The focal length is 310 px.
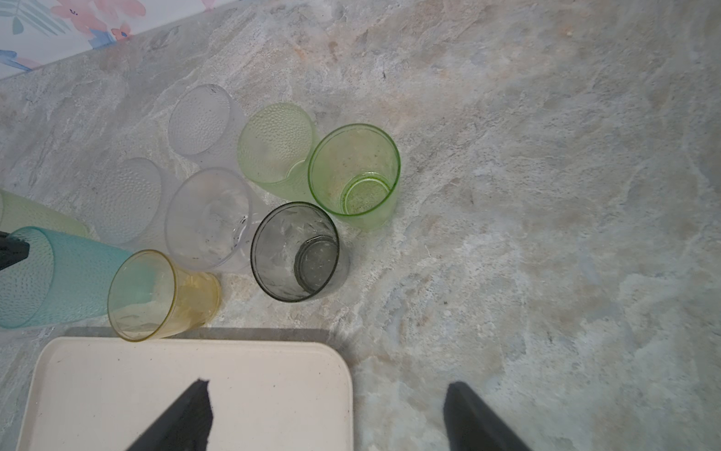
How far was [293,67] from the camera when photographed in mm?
379

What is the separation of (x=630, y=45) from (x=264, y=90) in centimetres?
37.2

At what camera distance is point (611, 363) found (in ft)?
0.82

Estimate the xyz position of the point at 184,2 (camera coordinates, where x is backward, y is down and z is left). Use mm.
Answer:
(-449, -323, 272)

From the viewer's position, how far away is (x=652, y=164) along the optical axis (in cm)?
27.9

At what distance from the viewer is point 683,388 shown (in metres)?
0.24

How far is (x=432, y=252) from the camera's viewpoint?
29.3 cm

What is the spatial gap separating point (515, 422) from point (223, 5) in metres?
0.59

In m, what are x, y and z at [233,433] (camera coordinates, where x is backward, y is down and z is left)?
(-0.282, 0.182, 0.120)

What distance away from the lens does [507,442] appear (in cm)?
7.2

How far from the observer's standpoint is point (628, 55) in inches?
11.97

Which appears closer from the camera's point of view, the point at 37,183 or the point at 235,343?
the point at 235,343

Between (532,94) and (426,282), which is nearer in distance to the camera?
(426,282)

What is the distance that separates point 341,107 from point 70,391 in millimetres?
434

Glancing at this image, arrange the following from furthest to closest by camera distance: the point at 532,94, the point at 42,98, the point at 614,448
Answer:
1. the point at 42,98
2. the point at 532,94
3. the point at 614,448

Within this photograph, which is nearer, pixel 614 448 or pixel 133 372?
pixel 614 448

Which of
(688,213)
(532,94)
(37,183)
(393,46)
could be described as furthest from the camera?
(37,183)

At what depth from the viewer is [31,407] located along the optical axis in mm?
319

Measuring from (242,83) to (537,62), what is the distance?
1.099 ft

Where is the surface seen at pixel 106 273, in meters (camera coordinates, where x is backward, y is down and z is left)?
(-0.269, 0.042, 0.240)

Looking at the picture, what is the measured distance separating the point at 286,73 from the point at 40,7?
0.43m

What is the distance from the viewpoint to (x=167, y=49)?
0.43 m

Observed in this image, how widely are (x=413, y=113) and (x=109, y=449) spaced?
457mm
